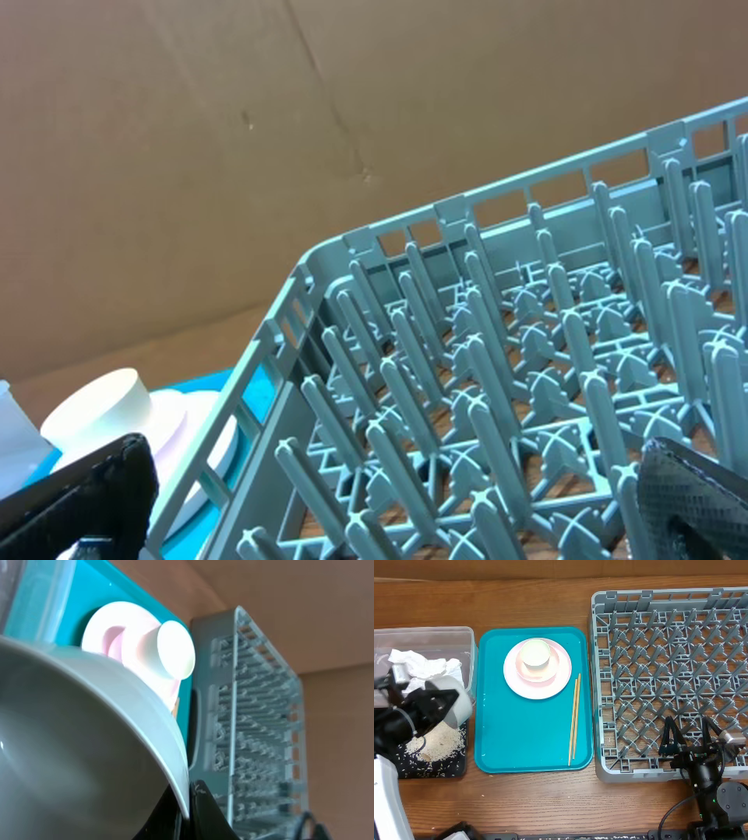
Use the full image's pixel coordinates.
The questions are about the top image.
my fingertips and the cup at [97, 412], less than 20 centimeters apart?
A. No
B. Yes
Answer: A
